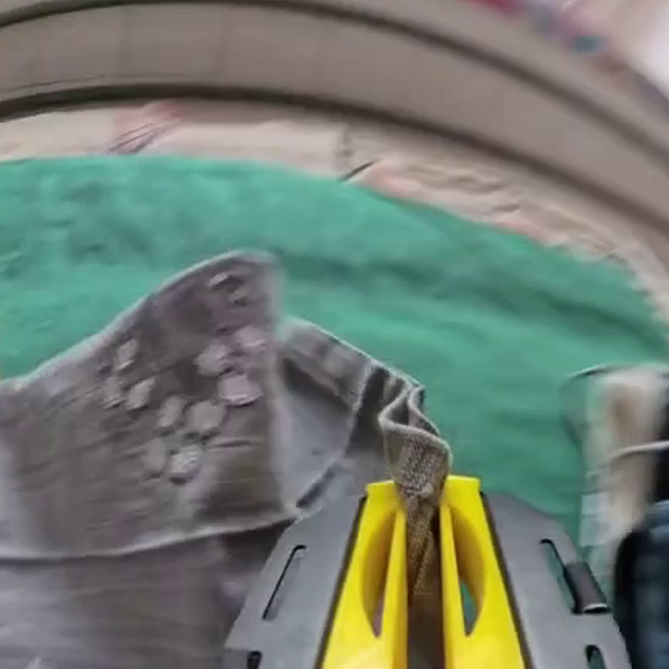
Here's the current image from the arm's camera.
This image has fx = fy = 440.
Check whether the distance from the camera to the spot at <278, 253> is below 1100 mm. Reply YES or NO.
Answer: YES
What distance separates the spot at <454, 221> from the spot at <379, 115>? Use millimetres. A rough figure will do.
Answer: 1080 mm
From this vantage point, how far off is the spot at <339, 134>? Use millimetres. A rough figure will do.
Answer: 884 mm
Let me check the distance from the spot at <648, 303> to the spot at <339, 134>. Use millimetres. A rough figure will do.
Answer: 671 mm
